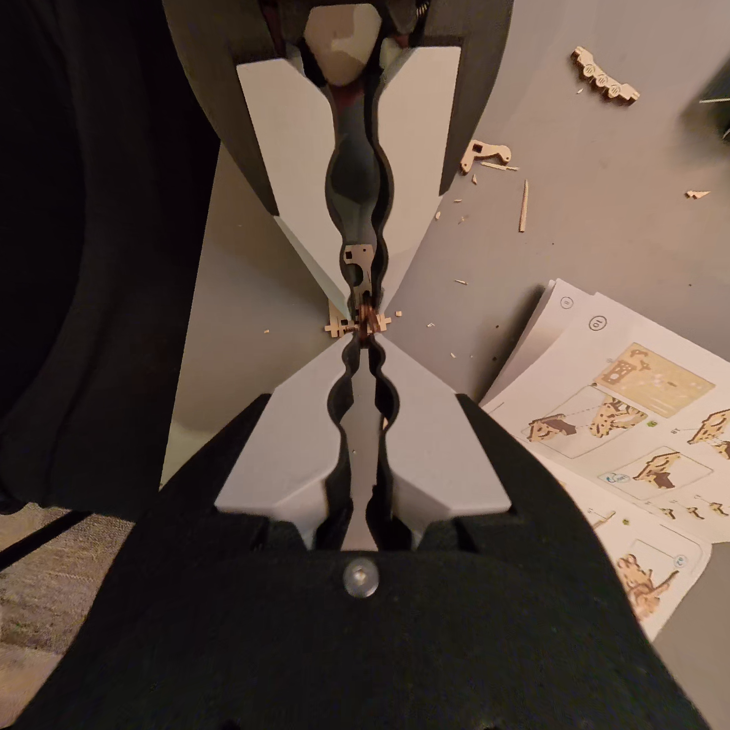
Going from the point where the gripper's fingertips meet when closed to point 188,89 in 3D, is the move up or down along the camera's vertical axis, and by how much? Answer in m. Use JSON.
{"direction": "up", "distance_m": 0.132}

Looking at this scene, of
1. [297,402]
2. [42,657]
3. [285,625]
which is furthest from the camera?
[42,657]

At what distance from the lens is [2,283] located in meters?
0.145

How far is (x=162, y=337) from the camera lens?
17.9cm

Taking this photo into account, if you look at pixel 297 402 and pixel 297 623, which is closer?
pixel 297 623

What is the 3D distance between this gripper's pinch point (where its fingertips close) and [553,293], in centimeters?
9.9

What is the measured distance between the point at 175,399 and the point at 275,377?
0.194 feet

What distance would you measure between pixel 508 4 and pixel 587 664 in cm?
14.6

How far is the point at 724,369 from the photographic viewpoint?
0.414ft

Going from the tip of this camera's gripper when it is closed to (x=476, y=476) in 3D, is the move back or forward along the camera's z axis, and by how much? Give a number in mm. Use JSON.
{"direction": "back", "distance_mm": 82}

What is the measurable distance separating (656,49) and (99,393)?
36.5 centimetres

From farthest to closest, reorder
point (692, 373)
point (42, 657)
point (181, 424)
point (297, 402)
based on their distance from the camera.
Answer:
point (42, 657), point (181, 424), point (692, 373), point (297, 402)

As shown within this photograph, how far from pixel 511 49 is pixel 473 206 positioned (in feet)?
0.271

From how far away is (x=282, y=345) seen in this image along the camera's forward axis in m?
0.176

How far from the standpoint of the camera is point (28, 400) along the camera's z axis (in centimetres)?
17.8

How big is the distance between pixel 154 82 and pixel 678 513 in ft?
1.218

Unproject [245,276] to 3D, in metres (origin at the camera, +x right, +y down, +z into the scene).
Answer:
(-0.068, -0.050, 0.173)

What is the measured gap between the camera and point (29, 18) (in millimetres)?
137

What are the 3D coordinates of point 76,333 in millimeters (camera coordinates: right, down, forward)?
(-163, -18, 173)

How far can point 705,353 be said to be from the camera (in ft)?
0.410

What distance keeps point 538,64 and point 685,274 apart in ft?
0.461

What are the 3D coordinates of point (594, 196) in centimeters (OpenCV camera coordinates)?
(12.7, -9.3, 16.9)

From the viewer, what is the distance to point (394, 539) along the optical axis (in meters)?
0.177

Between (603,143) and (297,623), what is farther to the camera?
(603,143)

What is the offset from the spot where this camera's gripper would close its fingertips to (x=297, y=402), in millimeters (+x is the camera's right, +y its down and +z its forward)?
(-20, 26, -62)

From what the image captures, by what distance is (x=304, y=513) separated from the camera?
67mm
